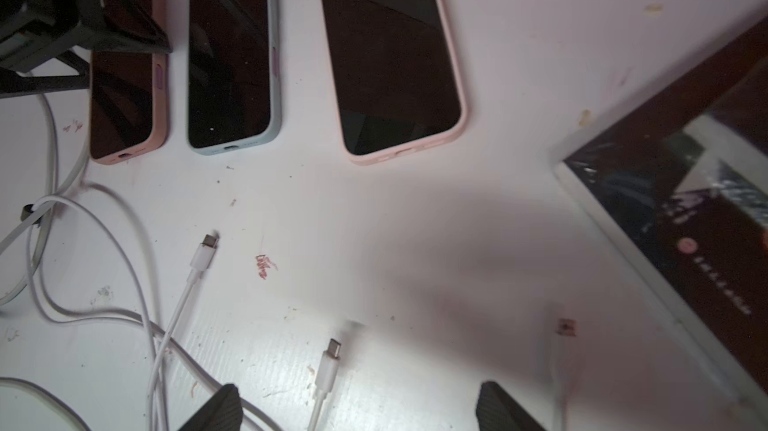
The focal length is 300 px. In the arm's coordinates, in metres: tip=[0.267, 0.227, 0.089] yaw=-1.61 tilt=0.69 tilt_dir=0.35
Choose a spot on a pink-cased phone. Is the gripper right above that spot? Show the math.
Pink-cased phone: pixel (152, 142)
Where the gripper would land: (395, 353)
Gap right in the image ~ -0.182 m
Gap up in the image ~ 0.134 m
Image right, in the arm's axes = (cos(yaw), sin(yaw)) = (cos(-1.61), sin(-1.61)) = (-0.039, -0.999)
Image up, in the arm's axes = (-sin(yaw), cos(yaw)) = (0.999, -0.039)
Move = gap right * image right + gap up * image up = -0.182 * (-0.039, -0.999) + 0.134 * (0.999, -0.039) = (0.141, 0.177) m
Goal = tip + move = (0.267, 0.227) + (0.141, 0.177) = (0.408, 0.404) m
Distance to move = sqrt(0.141**2 + 0.177**2) = 0.226 m
Lined up (within 0.02 m)? 0.226 >= 0.02, so no
